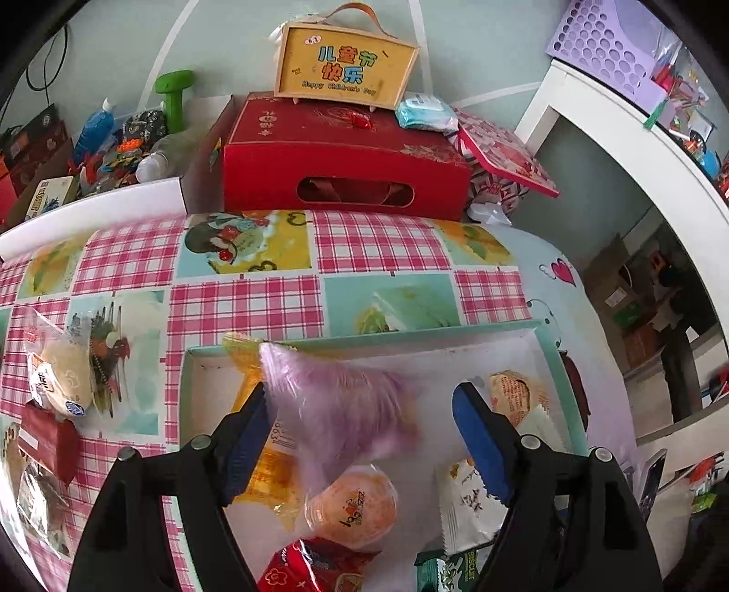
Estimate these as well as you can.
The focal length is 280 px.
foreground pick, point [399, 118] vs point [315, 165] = point [315, 165]
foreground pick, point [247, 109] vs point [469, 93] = point [247, 109]
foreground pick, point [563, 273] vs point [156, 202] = point [156, 202]
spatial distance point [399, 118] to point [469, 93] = 246 mm
